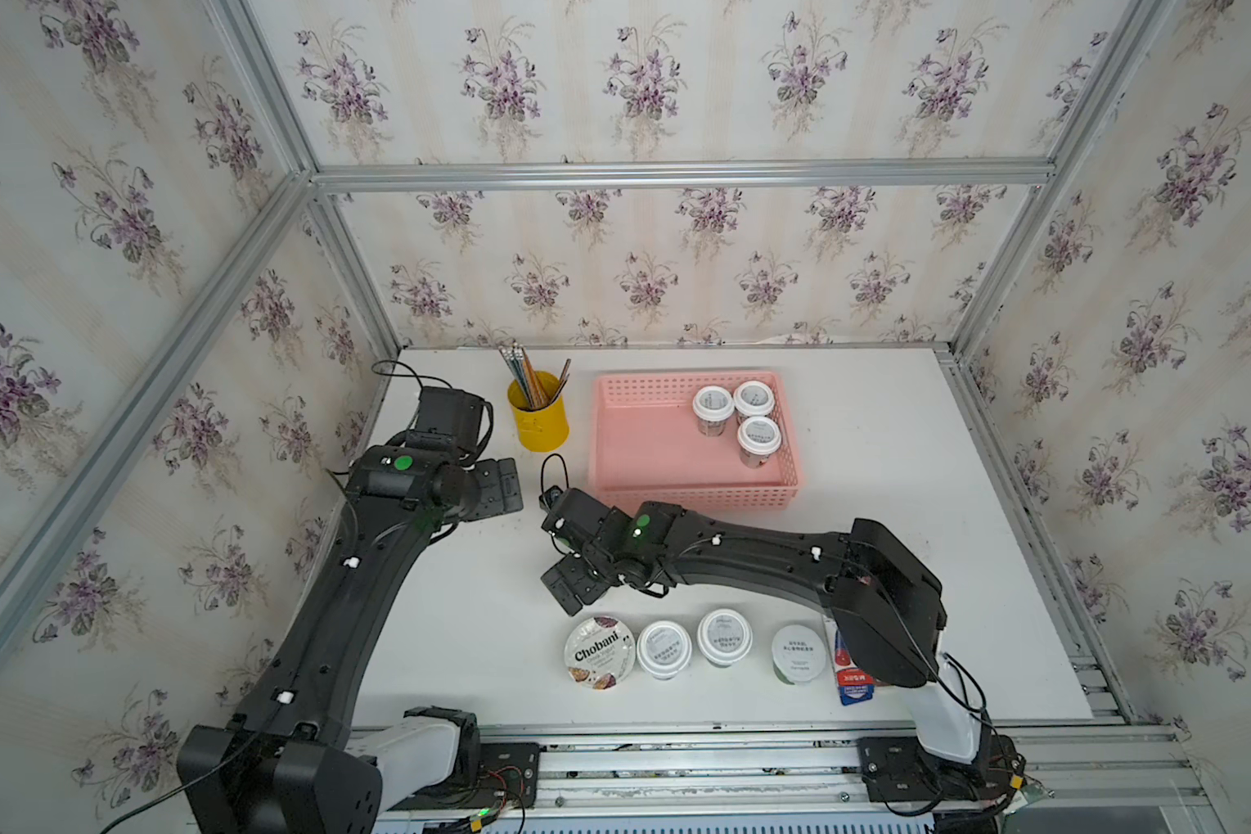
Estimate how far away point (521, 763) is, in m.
0.748
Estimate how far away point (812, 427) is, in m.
1.102
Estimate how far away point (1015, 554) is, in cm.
95.0
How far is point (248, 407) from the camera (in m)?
0.861
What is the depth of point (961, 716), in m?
0.596
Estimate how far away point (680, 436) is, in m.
1.090
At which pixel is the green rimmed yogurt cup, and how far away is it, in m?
(797, 654), 0.789 m
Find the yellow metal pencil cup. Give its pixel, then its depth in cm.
(545, 426), 100.2 cm
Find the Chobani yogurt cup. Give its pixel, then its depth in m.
(600, 651), 0.799 m
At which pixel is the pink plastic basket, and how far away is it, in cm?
(647, 445), 110.3 cm
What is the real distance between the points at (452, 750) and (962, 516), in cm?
82.7
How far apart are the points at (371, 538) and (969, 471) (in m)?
1.007
